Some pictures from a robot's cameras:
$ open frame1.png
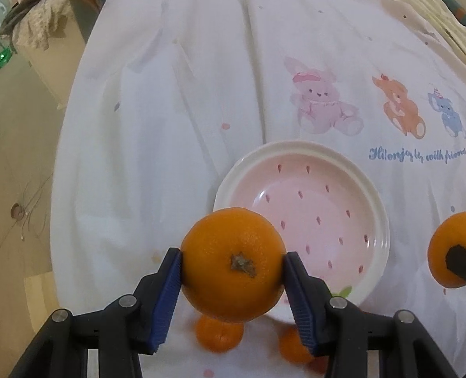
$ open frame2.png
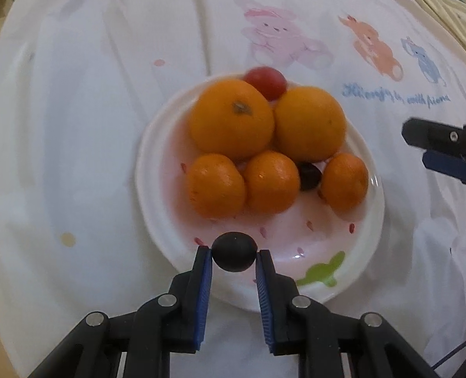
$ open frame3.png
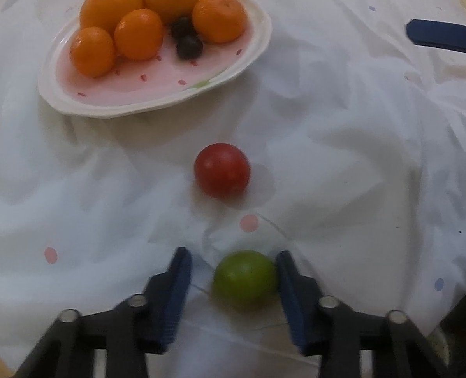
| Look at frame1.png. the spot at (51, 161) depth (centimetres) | 79.1 |
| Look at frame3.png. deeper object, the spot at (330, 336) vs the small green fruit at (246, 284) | small green fruit at (246, 284) |
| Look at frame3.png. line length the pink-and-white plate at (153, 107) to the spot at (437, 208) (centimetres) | 21.4 |
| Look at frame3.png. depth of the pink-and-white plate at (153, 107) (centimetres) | 12.0 |
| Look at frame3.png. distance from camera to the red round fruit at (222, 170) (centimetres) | 12.3 |
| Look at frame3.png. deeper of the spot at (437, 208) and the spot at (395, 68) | spot at (395, 68) |
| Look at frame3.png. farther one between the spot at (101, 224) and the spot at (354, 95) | spot at (354, 95) |
